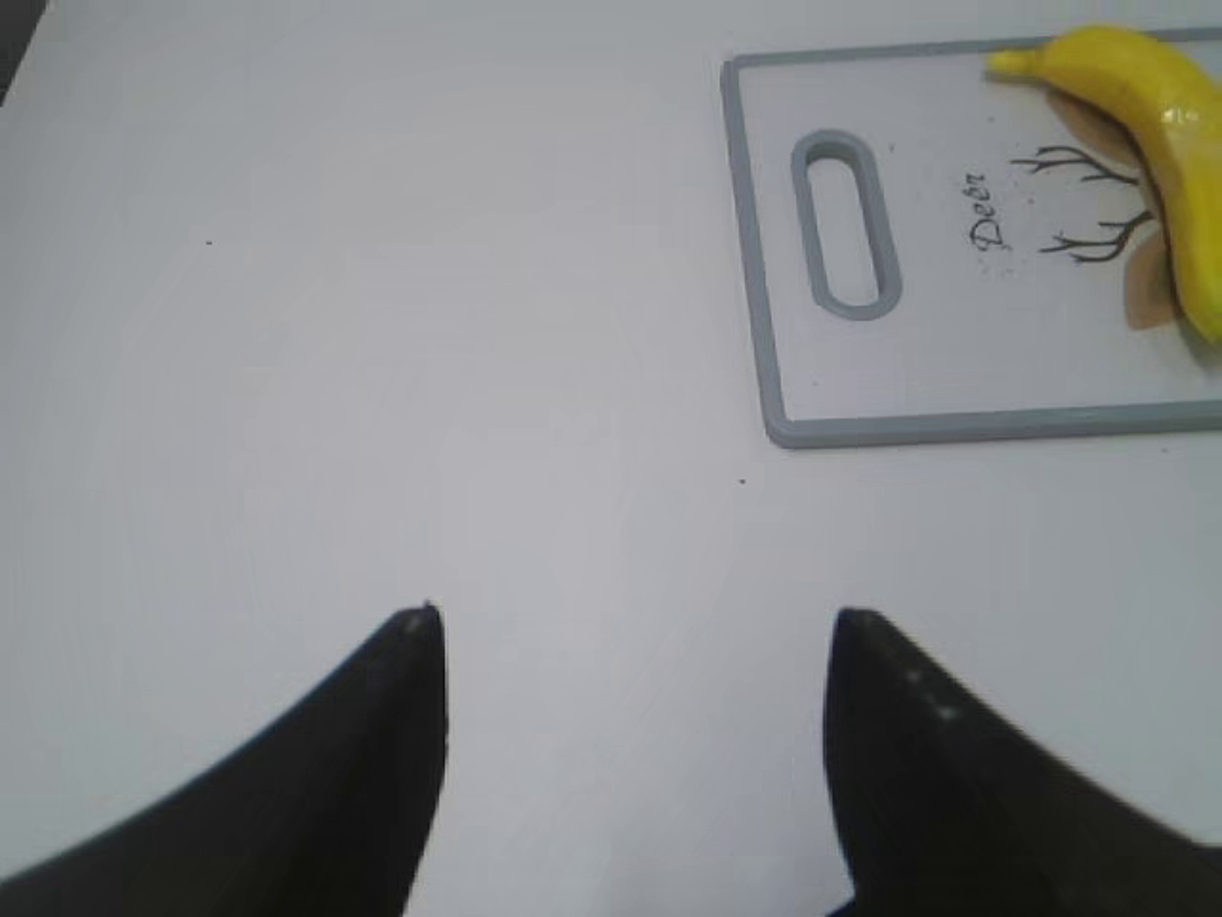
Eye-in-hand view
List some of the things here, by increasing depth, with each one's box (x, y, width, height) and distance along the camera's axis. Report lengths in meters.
- white cutting board: [726, 44, 496, 403]; 0.404 m
- yellow banana: [987, 25, 235, 317]; 0.418 m

